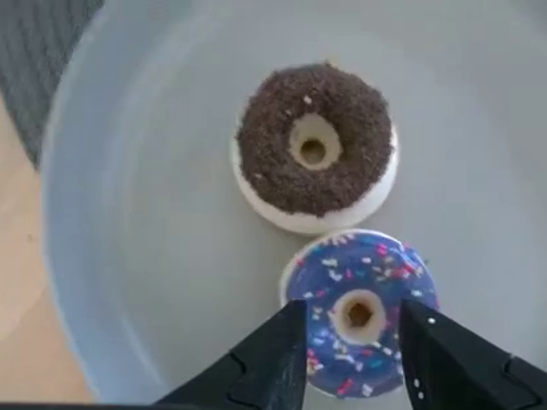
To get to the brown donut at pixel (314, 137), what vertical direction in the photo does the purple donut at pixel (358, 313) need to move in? up
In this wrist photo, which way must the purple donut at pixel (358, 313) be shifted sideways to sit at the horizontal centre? left
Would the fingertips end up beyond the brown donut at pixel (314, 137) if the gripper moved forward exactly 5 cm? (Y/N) Y.
